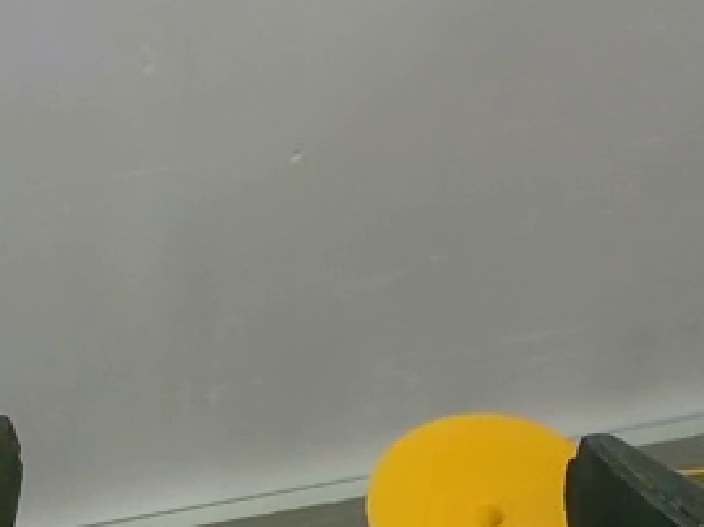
Query: Measured from the camera, is the spot at pixel column 671, row 249 farther than the spot at pixel column 342, row 24? Write 1 for yes and 0 for no.
Result: 1
Query: What's the depth to the spot at pixel column 288, row 363? (in cm)
Result: 59.5 cm.
Query: What's the z-distance of the spot at pixel column 663, row 439 from the camera? (in cm)
Result: 68.9 cm.
